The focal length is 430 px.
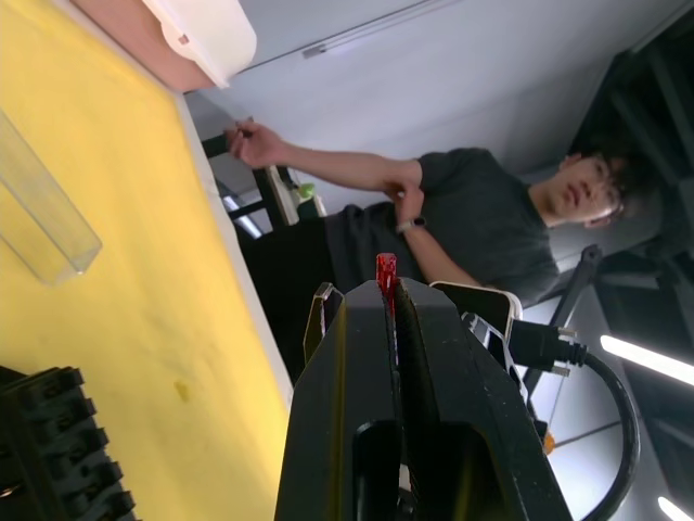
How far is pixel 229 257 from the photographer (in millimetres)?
603

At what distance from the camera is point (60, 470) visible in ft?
0.529

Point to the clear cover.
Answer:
[38,206]

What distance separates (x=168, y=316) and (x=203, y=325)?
0.067m

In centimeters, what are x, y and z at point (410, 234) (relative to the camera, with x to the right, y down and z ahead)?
(14.0, -5.0, 95.6)

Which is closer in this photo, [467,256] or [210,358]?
[210,358]

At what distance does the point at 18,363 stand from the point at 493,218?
91.5 cm

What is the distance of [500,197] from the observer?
3.229 feet

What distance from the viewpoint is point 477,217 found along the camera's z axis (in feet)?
3.163

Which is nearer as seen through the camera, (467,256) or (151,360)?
(151,360)

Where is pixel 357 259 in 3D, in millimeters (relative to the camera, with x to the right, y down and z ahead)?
(21, 5, 942)

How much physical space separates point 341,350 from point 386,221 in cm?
92.0

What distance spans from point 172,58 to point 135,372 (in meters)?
0.425

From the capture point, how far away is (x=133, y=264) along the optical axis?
1.119 feet

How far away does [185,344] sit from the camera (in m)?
0.373

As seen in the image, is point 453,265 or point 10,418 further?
point 453,265

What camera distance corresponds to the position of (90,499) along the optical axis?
169 mm

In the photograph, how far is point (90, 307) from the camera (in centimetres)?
26.8
